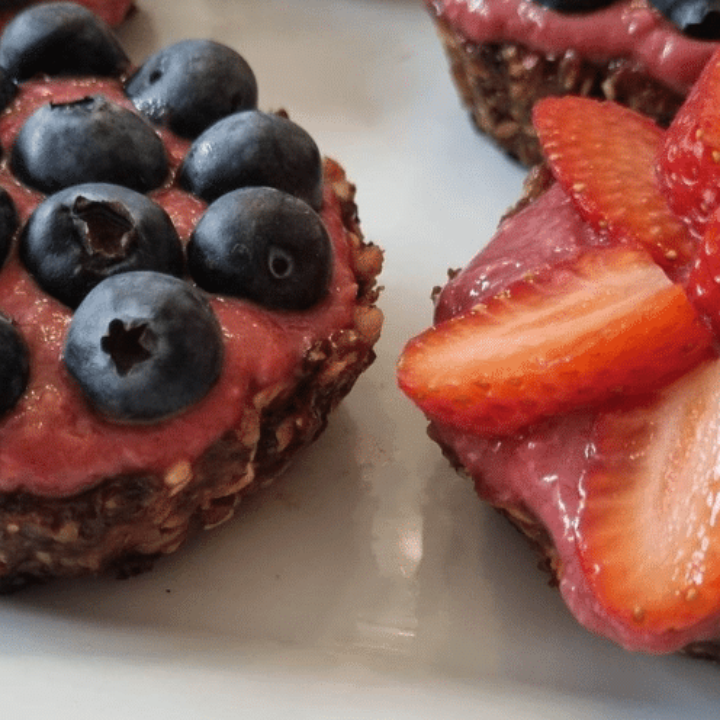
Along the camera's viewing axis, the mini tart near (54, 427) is 207mm out.
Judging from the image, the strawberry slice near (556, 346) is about 31mm long.
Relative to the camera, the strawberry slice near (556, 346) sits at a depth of 209mm.
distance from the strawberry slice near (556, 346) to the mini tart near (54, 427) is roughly 51mm
